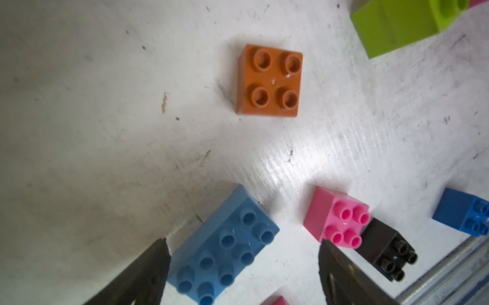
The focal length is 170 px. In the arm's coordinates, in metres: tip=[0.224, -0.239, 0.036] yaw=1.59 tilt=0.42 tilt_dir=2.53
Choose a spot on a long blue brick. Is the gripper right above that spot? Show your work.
Long blue brick: pixel (225, 248)
Where the gripper would land: (241, 244)
Error right in the image ≈ -0.010 m
Error up in the image ≈ 0.001 m
Image right, in the arm's axes = (cos(yaw), sin(yaw)) = (cos(1.59), sin(1.59)) = (-0.019, 1.000)
Image up, in the arm's axes = (-sin(yaw), cos(yaw)) = (-1.000, -0.019)
Move = error right × image right + error up × image up = -0.010 × (-0.019, 1.000) + 0.001 × (-1.000, -0.019) = (-0.001, -0.010) m
Goal = tip + move = (0.224, -0.239) + (-0.001, -0.010) = (0.223, -0.249) m
Distance to move = √((-0.001)² + (-0.010)²) = 0.010 m
Lined up (within 0.02 m)? 0.010 < 0.02, so yes
